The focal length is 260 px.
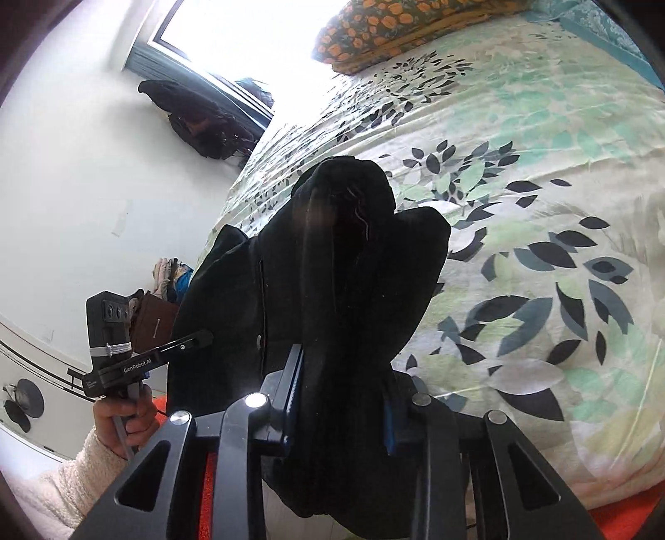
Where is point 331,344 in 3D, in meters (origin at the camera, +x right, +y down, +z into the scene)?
(-0.002, 0.022, 0.091)

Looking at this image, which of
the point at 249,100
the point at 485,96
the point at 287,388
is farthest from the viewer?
the point at 249,100

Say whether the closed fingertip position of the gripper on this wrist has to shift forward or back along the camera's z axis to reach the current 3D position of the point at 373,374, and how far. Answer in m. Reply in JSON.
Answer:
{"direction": "back", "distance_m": 0.039}

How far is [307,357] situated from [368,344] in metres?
0.023

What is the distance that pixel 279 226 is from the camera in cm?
13.0

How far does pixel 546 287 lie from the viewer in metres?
0.149

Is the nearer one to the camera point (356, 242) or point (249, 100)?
point (356, 242)

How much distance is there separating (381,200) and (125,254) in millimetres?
2207

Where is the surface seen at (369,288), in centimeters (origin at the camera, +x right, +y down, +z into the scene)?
(1.3, 0.1, 9.9)

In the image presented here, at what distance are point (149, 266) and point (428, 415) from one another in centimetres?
221.7

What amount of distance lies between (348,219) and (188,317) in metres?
0.205

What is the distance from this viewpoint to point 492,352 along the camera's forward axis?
6.30 inches

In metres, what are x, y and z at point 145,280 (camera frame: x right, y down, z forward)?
(-1.510, -0.039, 1.620)

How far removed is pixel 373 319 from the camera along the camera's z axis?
0.097 m

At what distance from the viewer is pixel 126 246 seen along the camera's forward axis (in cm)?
151.8

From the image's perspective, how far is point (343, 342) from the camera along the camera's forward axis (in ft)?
0.303

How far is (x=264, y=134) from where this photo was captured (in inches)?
47.22

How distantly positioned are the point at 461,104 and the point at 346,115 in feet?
1.176

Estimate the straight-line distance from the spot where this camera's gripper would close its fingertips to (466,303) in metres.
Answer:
0.126

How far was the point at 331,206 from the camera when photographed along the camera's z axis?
0.100 m

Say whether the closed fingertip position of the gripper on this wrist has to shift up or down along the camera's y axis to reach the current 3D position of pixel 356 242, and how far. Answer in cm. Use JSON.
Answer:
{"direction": "up", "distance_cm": 5.3}

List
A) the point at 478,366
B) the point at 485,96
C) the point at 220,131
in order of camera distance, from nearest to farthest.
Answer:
the point at 478,366, the point at 485,96, the point at 220,131

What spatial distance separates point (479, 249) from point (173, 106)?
276.6cm

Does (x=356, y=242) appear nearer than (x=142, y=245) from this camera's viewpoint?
Yes

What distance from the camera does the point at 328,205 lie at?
0.327 feet

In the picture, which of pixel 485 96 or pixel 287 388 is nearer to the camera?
pixel 287 388

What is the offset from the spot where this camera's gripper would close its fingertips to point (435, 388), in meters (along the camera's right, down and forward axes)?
(0.075, 0.043, 0.046)
